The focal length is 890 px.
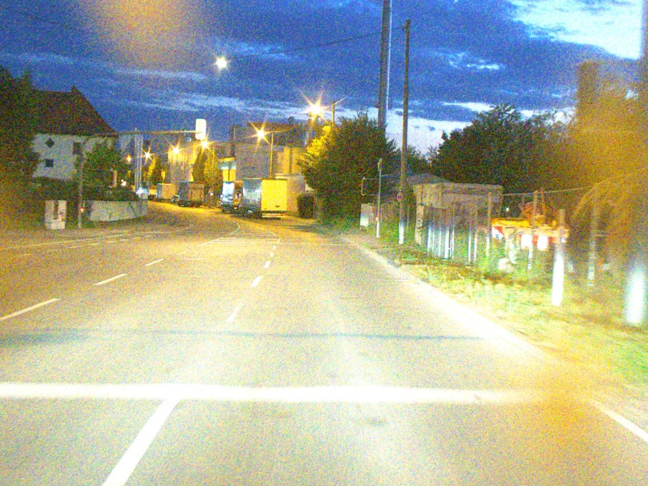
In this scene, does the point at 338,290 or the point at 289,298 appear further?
the point at 338,290

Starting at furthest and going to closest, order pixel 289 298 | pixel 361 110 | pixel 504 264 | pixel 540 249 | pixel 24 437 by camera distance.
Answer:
pixel 361 110
pixel 504 264
pixel 540 249
pixel 289 298
pixel 24 437

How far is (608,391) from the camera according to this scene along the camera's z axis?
26.0ft

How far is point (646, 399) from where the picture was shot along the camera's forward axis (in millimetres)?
7615

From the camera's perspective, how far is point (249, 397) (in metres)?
7.45

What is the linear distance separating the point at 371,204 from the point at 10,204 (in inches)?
982

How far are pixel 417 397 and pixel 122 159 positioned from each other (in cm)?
6514

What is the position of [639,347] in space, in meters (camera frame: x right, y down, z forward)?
(3.23, 1.02, 9.10)

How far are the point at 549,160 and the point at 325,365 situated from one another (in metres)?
37.9

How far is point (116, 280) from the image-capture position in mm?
19204

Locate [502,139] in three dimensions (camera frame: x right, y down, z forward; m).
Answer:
(13.66, -7.53, 67.84)

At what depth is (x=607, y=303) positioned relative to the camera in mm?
13393

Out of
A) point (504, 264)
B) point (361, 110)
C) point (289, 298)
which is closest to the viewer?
point (289, 298)

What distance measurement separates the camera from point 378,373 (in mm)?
8603

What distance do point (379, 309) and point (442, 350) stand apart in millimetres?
4536

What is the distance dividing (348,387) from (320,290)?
10245 millimetres

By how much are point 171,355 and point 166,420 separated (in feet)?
10.2

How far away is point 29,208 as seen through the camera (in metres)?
44.3

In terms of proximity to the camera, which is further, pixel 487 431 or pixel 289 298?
pixel 289 298

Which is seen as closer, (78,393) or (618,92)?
(78,393)

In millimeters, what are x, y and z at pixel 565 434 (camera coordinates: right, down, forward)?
(1756, 1327, 6489)

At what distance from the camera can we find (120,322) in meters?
12.1

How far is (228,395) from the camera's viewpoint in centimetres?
755
